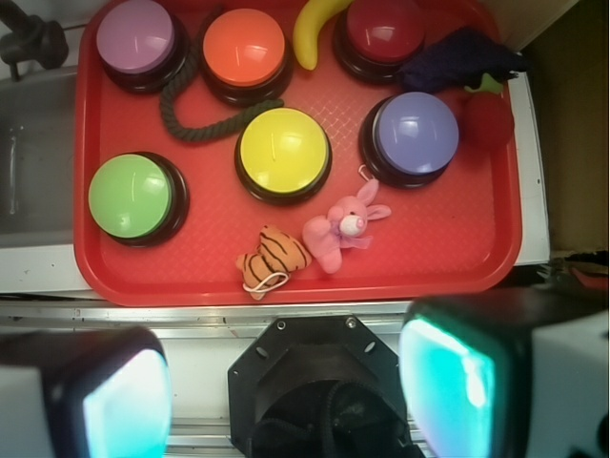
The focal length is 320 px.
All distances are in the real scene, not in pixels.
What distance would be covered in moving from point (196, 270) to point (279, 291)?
7.7 cm

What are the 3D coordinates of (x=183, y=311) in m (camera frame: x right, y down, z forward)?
(-0.091, 0.067, 0.267)

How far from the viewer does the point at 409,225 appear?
29.2cm

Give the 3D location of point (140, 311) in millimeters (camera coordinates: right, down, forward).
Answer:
(-131, 68, 272)

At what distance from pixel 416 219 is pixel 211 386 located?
9.40 inches

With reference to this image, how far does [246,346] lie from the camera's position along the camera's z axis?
0.887ft

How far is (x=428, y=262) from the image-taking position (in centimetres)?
29.0

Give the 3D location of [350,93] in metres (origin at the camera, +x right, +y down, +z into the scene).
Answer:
(0.057, -0.132, 0.293)

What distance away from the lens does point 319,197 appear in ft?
0.946

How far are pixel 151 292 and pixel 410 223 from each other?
0.241 meters

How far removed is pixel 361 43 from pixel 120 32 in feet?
0.683

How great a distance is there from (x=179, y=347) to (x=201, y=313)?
0.037 m

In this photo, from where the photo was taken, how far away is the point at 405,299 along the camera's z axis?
27.8 centimetres

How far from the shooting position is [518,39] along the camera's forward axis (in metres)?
0.273

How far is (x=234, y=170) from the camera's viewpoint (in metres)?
0.289

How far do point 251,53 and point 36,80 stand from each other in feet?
0.762

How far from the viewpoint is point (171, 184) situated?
0.261m

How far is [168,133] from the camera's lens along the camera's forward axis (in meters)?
0.288
